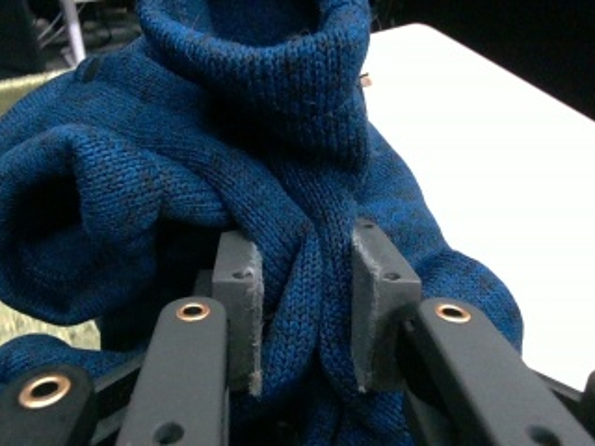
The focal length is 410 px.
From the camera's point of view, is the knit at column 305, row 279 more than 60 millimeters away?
yes

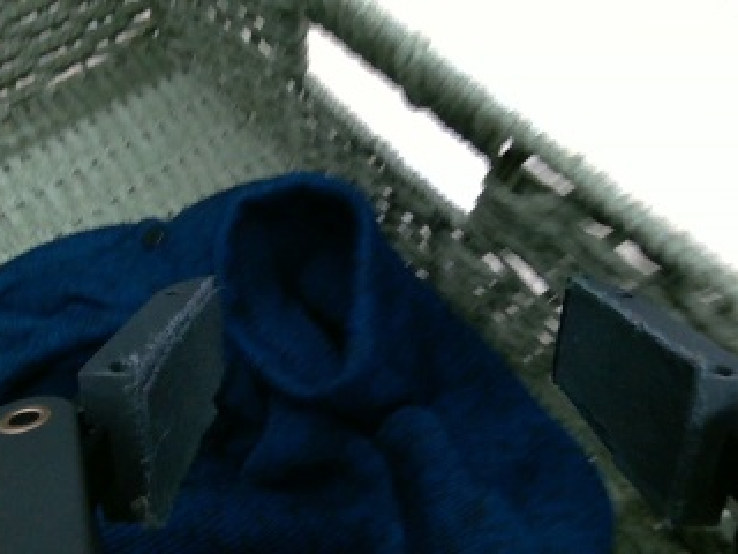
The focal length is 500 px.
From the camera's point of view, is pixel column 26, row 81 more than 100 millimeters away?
yes

